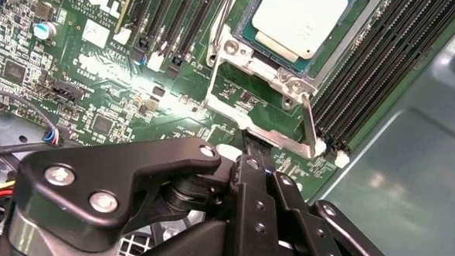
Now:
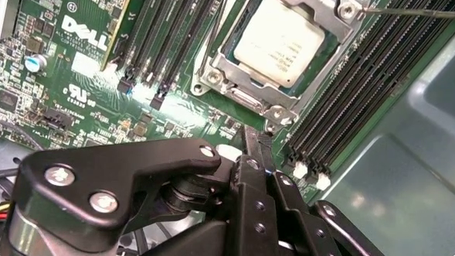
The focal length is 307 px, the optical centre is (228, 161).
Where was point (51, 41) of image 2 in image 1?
[61, 7]
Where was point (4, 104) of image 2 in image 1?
[11, 75]
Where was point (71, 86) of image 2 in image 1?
[81, 57]
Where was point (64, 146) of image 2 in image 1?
[73, 123]
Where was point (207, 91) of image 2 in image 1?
[223, 63]
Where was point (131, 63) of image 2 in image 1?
[145, 31]
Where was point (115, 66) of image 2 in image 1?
[129, 32]
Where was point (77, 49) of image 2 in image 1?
[88, 17]
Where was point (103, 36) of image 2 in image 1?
[116, 2]
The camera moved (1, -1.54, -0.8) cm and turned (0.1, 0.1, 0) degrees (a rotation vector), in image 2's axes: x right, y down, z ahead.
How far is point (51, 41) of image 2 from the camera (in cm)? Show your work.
In image 1: (61, 7)
Lens distortion: small
With the camera's turn undone = (61, 7) rotated by (-0.1, -0.1, 0) degrees = (60, 8)
Parallax in y = 8 - 41 = -33 px
Pixels from centre = 8 - 161 = -153 px
Depth = (focal length * move down - pixels from centre * move ahead) / parallax = (307 * (-1.54) - (-153) * (-0.8)) / (-33) = (-472.78 - 122.4) / (-33) = -595.18 / (-33) = 18.0 cm
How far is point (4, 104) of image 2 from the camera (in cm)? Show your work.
In image 1: (11, 75)
Lens distortion: small
With the camera's turn undone = (11, 75) rotated by (-0.1, -0.1, 0) degrees = (10, 75)
Parallax in y = 75 - 104 = -29 px
Pixels from centre = 75 - 161 = -86 px
Depth = (focal length * move down - pixels from centre * move ahead) / parallax = (307 * (-1.54) - (-86) * (-0.8)) / (-29) = (-472.78 - 68.8) / (-29) = -541.58 / (-29) = 18.7 cm
